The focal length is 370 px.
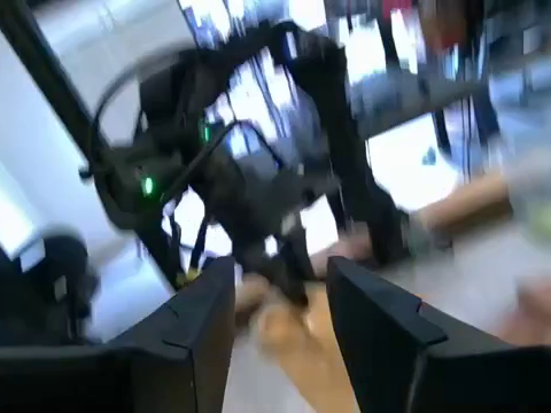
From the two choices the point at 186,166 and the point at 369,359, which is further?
the point at 186,166

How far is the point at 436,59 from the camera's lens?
215.6 cm

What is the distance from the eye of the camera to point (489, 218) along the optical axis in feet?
2.306

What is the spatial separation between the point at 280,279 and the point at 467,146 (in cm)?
266.1

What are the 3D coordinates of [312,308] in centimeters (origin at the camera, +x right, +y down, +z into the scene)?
(3.4, 9.5, 35.3)

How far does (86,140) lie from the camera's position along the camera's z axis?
19.16 inches

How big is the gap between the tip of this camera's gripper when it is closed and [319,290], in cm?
26.1

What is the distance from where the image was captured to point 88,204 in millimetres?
3297

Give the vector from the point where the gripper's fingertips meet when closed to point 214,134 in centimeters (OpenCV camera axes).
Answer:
(-6.2, -8.7, 24.3)

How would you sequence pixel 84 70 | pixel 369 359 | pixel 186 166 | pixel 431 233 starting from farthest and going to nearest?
pixel 84 70
pixel 431 233
pixel 186 166
pixel 369 359

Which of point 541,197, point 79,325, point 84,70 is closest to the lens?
point 541,197

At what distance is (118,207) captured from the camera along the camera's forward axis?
11.35 inches

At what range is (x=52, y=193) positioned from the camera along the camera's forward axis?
10.493 feet

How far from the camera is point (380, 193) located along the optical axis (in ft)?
2.072

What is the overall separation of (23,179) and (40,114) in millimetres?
600

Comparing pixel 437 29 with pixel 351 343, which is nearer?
pixel 351 343

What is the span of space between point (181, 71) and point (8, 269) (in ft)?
4.630

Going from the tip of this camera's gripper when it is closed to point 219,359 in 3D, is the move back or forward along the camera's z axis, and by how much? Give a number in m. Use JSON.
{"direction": "back", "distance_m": 0.032}

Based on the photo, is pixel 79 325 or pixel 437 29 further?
pixel 437 29

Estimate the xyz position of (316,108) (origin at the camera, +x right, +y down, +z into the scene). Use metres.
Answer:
(0.058, -0.142, 0.546)

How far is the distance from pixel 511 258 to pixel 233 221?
50.5 centimetres

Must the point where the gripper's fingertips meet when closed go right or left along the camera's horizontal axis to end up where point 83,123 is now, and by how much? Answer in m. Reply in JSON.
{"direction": "left", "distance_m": 0.259}

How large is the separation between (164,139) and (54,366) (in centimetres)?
30.0

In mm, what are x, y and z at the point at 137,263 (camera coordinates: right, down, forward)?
(-1252, 514, 3290)

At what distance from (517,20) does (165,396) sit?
8.454 ft

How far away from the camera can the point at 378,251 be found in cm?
67.6

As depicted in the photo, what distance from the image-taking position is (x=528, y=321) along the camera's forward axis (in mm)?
481
